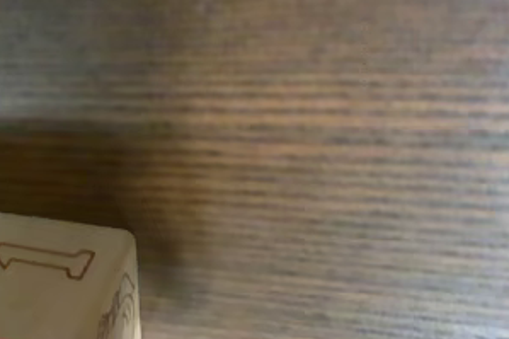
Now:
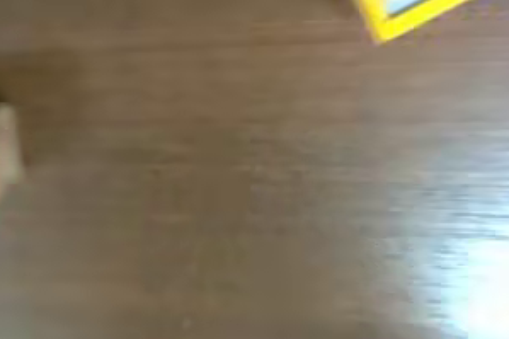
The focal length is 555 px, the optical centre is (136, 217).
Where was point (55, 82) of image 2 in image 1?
[239, 201]
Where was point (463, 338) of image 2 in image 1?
out of view
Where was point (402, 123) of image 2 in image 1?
out of view
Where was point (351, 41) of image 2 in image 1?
out of view
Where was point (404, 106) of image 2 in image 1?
out of view
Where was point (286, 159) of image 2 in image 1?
out of view
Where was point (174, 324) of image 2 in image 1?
out of view
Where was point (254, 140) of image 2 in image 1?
out of view
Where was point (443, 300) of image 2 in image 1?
out of view
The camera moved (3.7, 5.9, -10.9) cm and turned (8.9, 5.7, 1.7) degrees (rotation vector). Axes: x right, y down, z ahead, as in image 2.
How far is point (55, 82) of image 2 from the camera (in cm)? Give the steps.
In image 1: (239, 201)
Lens distortion: small
With the camera's turn undone = (239, 201) rotated by (-8.9, -5.7, -1.7) degrees = (184, 285)
Parallax in y = 285 - 82 = 203 px
Pixels from centre = 285 - 217 = 68 px
Depth = (focal length × move down - pixels from centre × move ahead) / parallax = (555 × 5.9 - 68 × (-10.9)) / 203 = (3274.5 - (-741.2)) / 203 = 4015.7 / 203 = 19.8 cm
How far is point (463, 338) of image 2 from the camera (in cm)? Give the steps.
In image 1: out of view, so can't triangulate
Depth ≈ 21.1 cm
